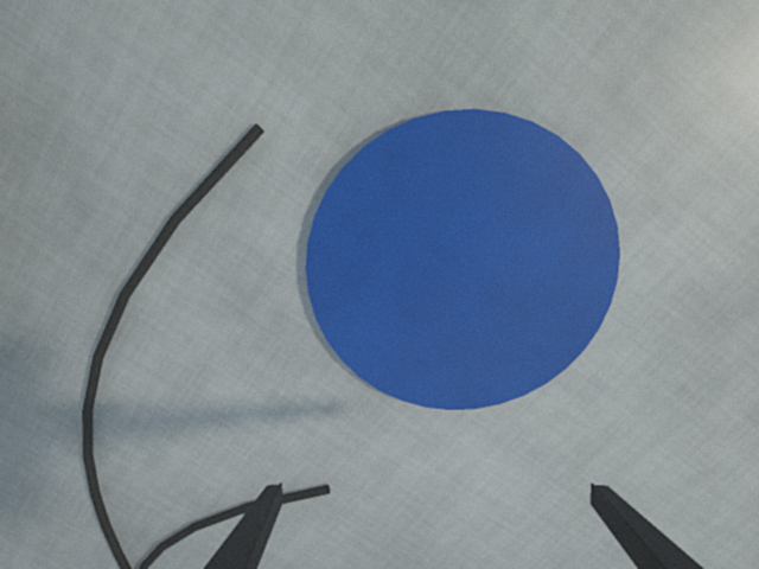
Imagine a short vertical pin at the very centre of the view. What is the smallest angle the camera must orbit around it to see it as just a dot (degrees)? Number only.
18
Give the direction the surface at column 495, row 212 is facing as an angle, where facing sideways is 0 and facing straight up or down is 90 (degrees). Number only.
90
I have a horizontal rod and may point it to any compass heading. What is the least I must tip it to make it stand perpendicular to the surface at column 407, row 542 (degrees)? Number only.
90
